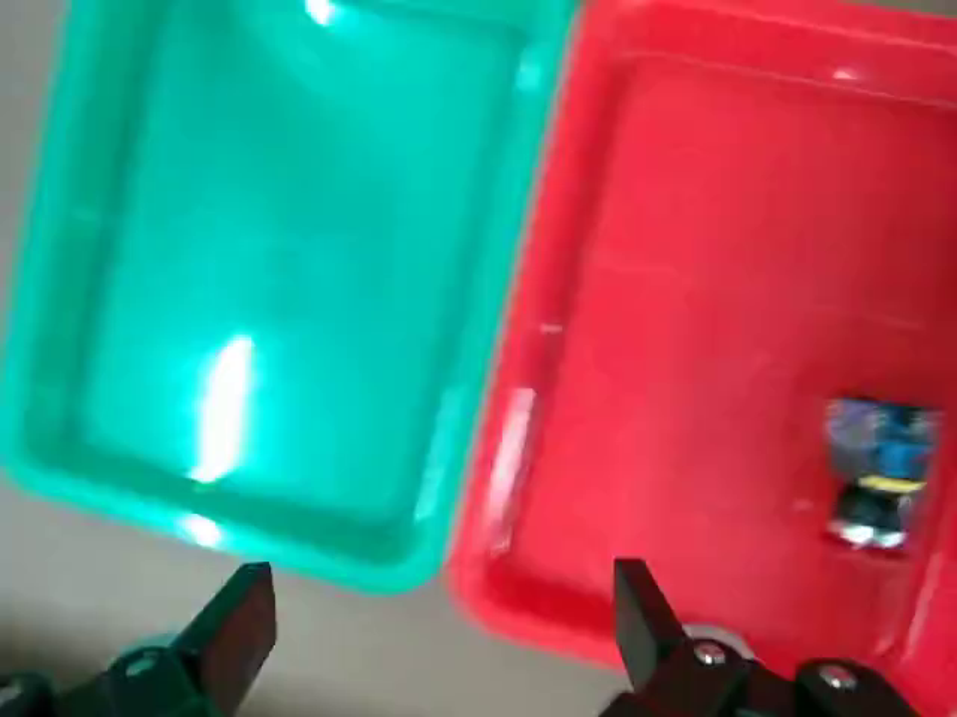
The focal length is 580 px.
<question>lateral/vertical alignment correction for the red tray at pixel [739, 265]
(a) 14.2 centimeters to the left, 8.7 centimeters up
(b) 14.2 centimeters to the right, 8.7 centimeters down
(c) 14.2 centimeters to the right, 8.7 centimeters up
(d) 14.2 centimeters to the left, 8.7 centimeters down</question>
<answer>c</answer>
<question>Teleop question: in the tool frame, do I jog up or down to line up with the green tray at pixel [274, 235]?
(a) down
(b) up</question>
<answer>b</answer>
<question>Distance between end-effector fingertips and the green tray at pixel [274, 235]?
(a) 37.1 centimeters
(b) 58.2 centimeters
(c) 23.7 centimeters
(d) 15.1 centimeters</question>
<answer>c</answer>
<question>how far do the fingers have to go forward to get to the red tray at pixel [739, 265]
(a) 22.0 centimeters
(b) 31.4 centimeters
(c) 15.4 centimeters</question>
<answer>c</answer>
